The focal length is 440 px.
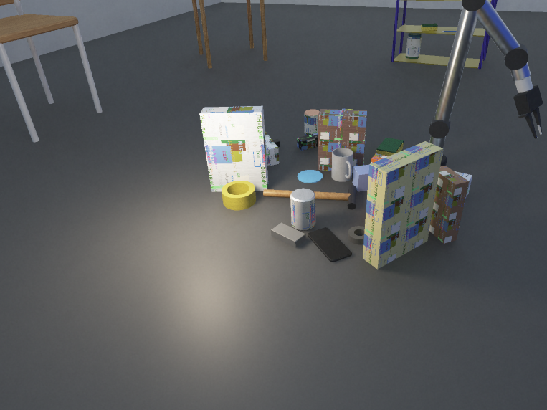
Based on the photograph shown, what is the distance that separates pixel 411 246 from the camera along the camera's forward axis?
47.49 inches

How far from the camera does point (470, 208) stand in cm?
136.5

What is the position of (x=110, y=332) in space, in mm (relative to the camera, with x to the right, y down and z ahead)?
(-383, 299, 1027)

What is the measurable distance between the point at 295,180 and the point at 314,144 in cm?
27.9

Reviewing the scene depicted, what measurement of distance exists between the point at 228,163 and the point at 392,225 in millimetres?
613

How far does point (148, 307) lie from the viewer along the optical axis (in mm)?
1088

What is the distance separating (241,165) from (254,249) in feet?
1.116

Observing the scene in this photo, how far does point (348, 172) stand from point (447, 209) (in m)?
0.429

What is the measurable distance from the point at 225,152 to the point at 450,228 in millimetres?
733

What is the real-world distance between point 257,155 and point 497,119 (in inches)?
46.16

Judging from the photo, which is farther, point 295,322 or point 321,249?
point 321,249

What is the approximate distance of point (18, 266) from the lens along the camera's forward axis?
1252 millimetres

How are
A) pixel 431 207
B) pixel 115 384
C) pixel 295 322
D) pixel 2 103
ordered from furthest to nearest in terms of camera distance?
pixel 2 103
pixel 431 207
pixel 295 322
pixel 115 384

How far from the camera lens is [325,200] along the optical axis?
57.18 inches

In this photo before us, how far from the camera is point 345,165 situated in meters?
1.511

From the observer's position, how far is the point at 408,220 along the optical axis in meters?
1.139

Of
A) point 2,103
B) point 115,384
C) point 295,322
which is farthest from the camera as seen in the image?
point 2,103

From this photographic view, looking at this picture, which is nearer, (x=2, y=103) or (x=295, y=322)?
(x=295, y=322)

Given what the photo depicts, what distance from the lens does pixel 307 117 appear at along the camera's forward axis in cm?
177.6

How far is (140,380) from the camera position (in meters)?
0.914

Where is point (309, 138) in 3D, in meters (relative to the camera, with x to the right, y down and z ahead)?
(0.146, -0.269, 1.767)

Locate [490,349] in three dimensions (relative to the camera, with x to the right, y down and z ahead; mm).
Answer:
(463, 307, 931)
